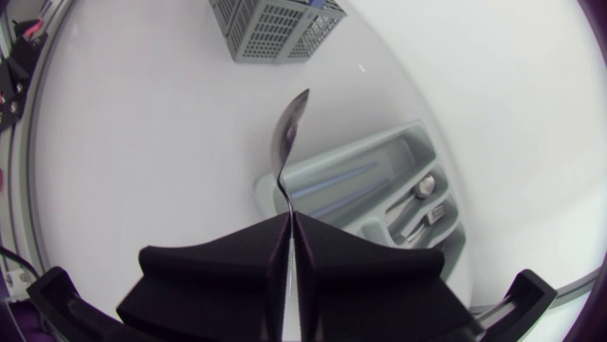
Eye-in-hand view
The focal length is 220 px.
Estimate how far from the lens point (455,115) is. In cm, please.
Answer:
52.3
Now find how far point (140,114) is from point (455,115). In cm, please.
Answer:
75.5
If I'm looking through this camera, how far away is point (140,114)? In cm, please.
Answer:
19.5
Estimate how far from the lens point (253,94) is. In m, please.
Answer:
0.278
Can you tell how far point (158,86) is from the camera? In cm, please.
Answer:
21.6
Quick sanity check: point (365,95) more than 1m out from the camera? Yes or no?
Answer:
No
